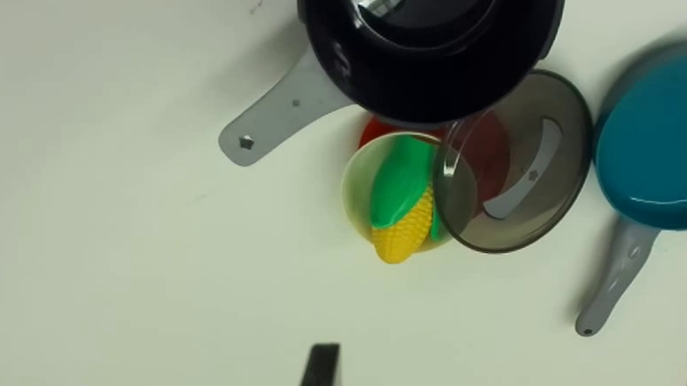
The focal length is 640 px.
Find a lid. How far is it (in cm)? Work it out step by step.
Location: (513, 155)
Endpoints: (441, 218), (590, 117)
Size in pixels = √((590 − 441)² + (218 − 117)²) = 180 px
Physical size ≈ 11.2 cm
Distance from the camera = focal length × physical size ÷ size in pixels = 640 × 11.2 ÷ 180 = 39.8 cm
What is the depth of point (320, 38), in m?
0.30
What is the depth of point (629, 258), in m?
0.43
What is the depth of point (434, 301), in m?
0.48
